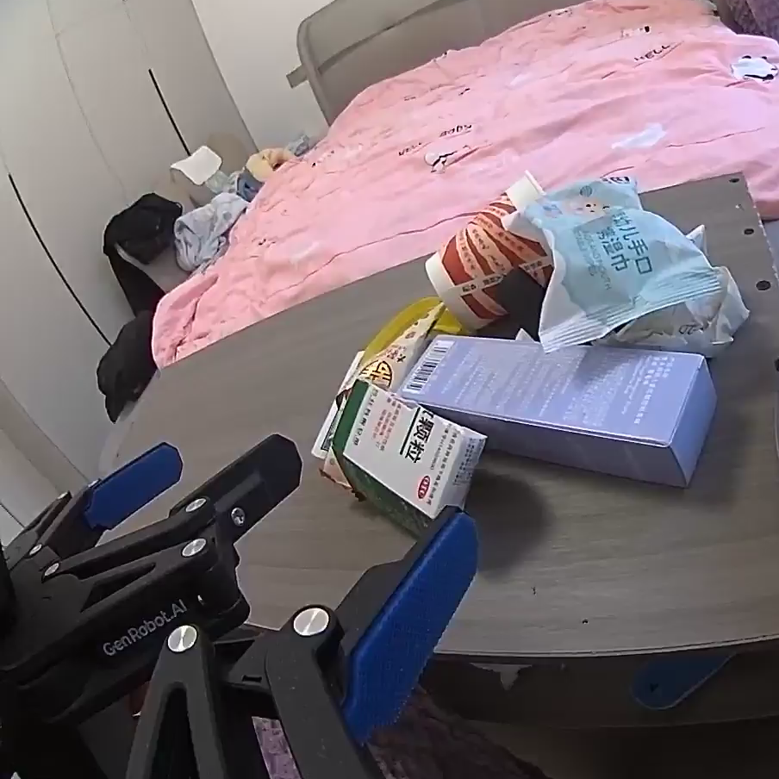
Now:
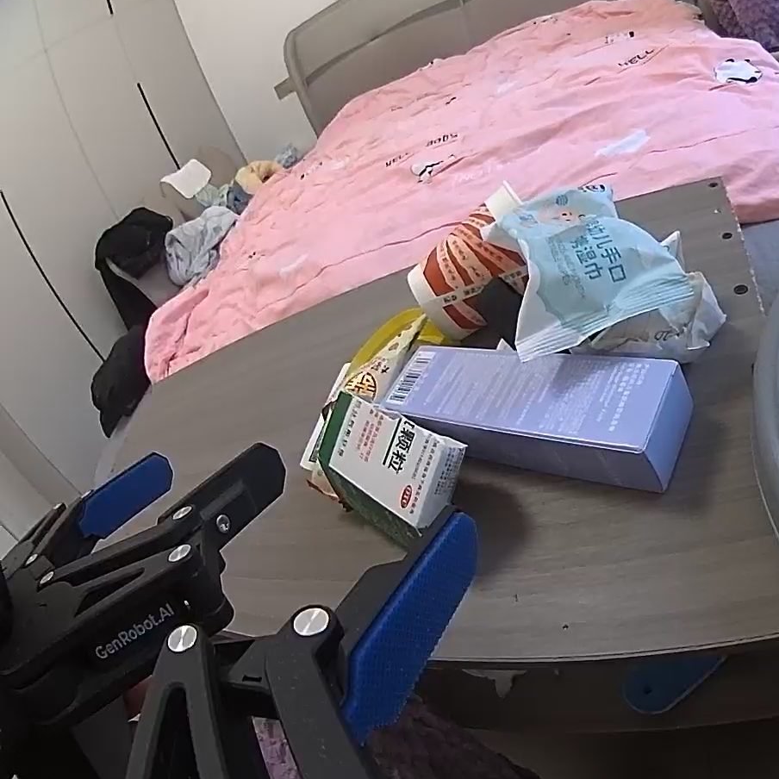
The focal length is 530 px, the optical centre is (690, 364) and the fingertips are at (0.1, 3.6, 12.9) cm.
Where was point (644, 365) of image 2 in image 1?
[669, 359]
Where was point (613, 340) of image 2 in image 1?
[637, 333]
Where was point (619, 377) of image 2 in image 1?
[644, 370]
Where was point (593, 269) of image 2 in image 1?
[620, 260]
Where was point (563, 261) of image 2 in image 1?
[589, 252]
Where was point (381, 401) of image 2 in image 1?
[397, 390]
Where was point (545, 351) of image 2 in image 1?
[568, 342]
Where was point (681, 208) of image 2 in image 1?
[702, 202]
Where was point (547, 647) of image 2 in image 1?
[566, 642]
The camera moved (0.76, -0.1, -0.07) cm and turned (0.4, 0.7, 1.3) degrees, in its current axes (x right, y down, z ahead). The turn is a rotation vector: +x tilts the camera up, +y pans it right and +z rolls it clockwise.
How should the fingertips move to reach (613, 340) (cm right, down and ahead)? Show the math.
In image 1: (637, 333)
Lens distortion: small
Without the rotation = (637, 333) rotated by (-0.4, -0.7, -1.3) degrees = (630, 338)
Shift in x = 630 - 613 = 17 px
Pixels from centre = 630 - 690 = -60 px
Depth = (focal length * move right - pixels from centre * move ahead) / shift = (530 * 0.76 - (-60) * (-0.07)) / 17 = (402.8 - 4.2) / 17 = 398.6 / 17 = 23.4 cm
Right of the camera = (x - centre x) * depth / focal length = (613 - 690) * 23.4 / 530 = -3.4 cm
Down from the camera = (y - centre y) * depth / focal length = (340 - 364) * 23.4 / 530 = -1.1 cm
Offset = (right, down, depth) - fingertips = (-3.4, -1.1, 23.4) - (0.1, 3.6, 12.9) = (-3.5, -4.7, 10.5) cm
Between the fingers? no
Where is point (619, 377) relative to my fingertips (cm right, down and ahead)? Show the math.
In image 1: (644, 370)
Lens distortion: small
Without the rotation = (644, 370) rotated by (-0.4, -0.7, -1.3) degrees = (638, 375)
Shift in x = 638 - 619 = 19 px
Pixels from centre = 638 - 690 = -52 px
Depth = (focal length * move right - pixels from centre * move ahead) / shift = (530 * 0.76 - (-52) * (-0.07)) / 19 = (402.8 - 3.64) / 19 = 399.16 / 19 = 21.0 cm
Right of the camera = (x - centre x) * depth / focal length = (619 - 690) * 21.0 / 530 = -2.8 cm
Down from the camera = (y - centre y) * depth / focal length = (377 - 364) * 21.0 / 530 = 0.5 cm
Offset = (right, down, depth) - fingertips = (-2.8, 0.5, 21.0) - (0.1, 3.6, 12.9) = (-2.9, -3.1, 8.1) cm
Between the fingers? no
